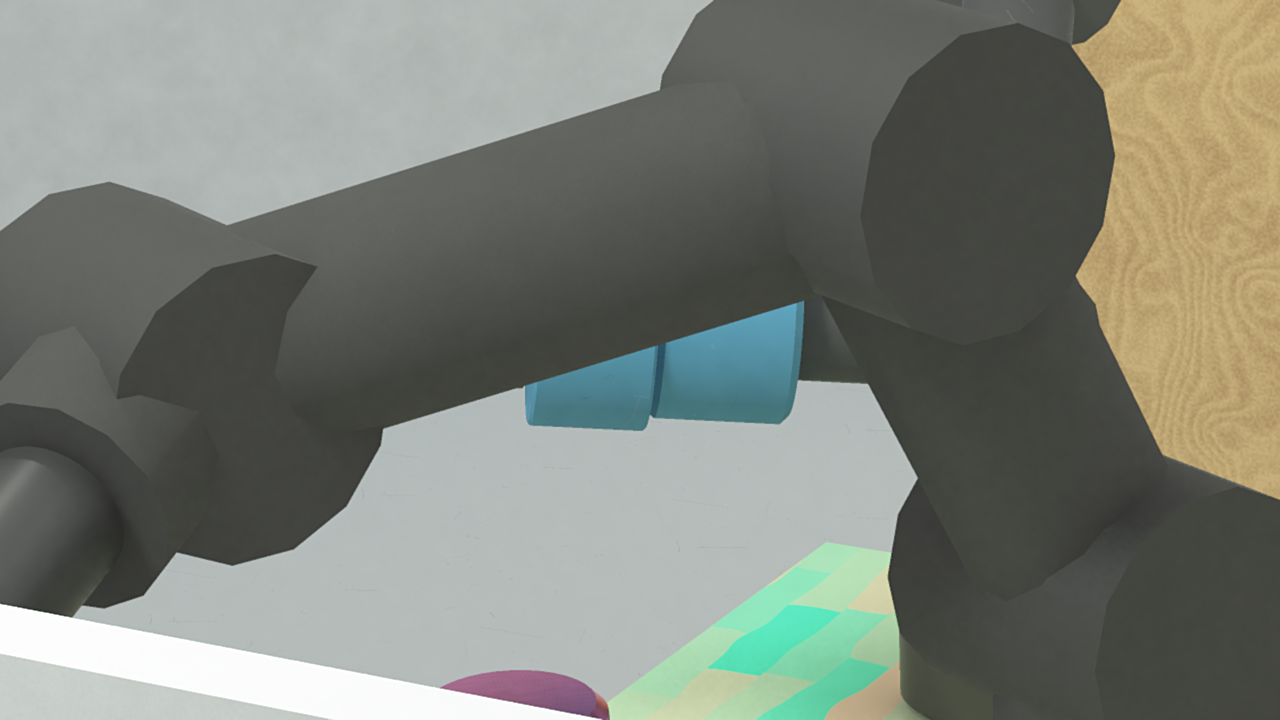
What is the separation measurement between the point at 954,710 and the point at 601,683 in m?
1.834

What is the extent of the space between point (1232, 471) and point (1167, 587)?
113.6 centimetres

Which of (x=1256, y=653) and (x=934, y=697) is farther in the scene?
(x=934, y=697)

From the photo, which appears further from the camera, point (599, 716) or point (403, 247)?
point (599, 716)

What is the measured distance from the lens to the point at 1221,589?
4.021 ft

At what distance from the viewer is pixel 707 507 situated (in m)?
3.849

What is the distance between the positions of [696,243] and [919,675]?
0.538 m

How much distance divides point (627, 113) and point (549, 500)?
272.8 cm

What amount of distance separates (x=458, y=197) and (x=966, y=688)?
54.0 centimetres

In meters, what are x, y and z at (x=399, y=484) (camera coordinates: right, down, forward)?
(-0.228, 0.118, 3.941)

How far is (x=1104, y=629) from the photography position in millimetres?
1202

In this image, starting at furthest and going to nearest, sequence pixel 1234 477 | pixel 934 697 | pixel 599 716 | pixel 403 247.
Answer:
pixel 1234 477 → pixel 934 697 → pixel 599 716 → pixel 403 247

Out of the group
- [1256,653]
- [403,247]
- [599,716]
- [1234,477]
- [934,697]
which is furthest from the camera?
[1234,477]

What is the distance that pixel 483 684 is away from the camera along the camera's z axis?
55.15 inches

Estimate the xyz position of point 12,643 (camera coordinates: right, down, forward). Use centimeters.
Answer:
(-12.0, 5.4, 79.7)

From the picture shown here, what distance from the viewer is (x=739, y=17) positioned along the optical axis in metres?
1.173

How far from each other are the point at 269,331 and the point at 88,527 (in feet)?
0.259

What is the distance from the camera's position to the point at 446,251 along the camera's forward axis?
115.4 centimetres

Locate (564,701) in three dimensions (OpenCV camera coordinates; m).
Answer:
(-0.025, 0.114, 1.384)

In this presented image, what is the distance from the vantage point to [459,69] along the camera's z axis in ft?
13.864

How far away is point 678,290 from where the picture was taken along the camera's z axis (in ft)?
3.787

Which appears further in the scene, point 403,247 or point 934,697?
point 934,697

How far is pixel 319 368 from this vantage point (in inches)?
45.73
